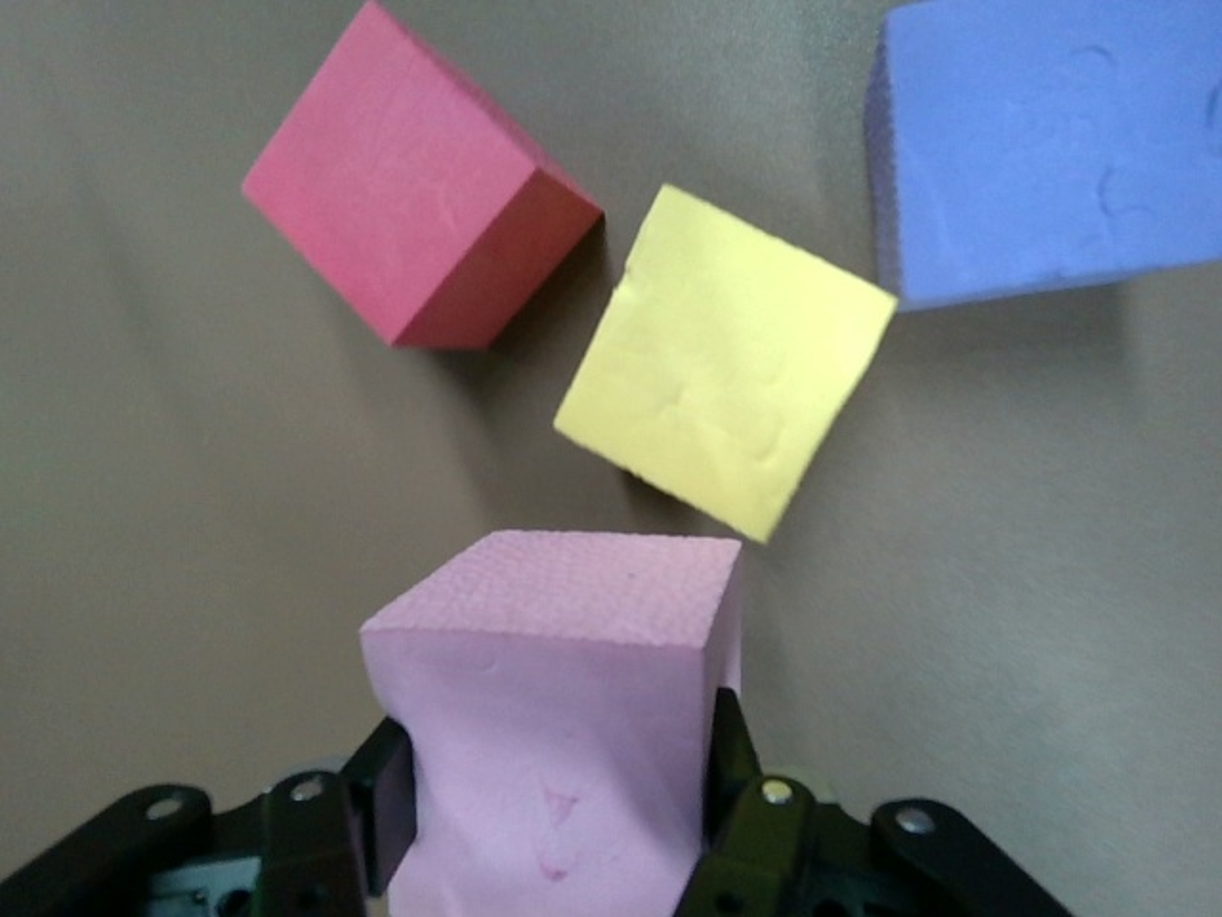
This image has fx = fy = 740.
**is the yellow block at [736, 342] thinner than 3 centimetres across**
No.

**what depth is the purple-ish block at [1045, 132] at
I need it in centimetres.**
14.6 centimetres.

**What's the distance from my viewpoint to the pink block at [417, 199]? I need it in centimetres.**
17.9 centimetres.

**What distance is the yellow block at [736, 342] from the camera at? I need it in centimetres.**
16.7 centimetres.

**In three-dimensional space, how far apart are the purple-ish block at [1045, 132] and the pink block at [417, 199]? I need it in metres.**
0.138 metres.

